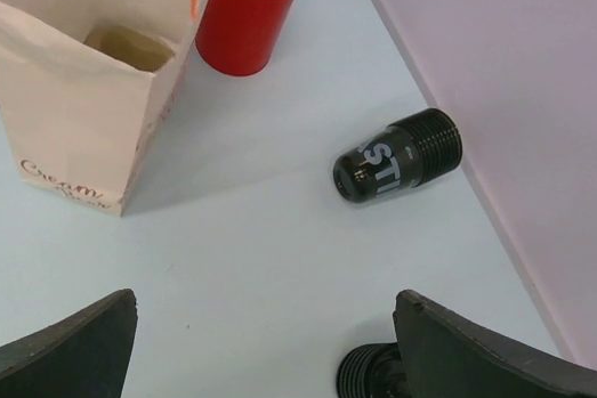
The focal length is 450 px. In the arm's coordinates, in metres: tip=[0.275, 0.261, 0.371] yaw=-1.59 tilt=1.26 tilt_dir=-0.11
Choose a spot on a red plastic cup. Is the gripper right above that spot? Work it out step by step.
Red plastic cup: pixel (245, 14)
Where the gripper would land: (176, 376)
Error right in the picture ≈ 0.039 m
Error up in the picture ≈ 0.385 m
Picture right, in the arm's axes = (cos(yaw), sin(yaw)) = (cos(-1.59), sin(-1.59)) = (-0.019, -1.000)
Picture up, in the arm's axes = (-sin(yaw), cos(yaw)) = (1.000, -0.019)
Move = error right × picture right + error up × picture up = 0.039 × (-0.019, -1.000) + 0.385 × (1.000, -0.019) = (0.384, -0.046) m
New position = tip + move = (0.275, 0.261) + (0.384, -0.046) = (0.659, 0.215) m
Distance to move = √(0.384² + (-0.046)²) = 0.387 m
Lined up (within 0.02 m)? 0.387 ≥ 0.02, so no
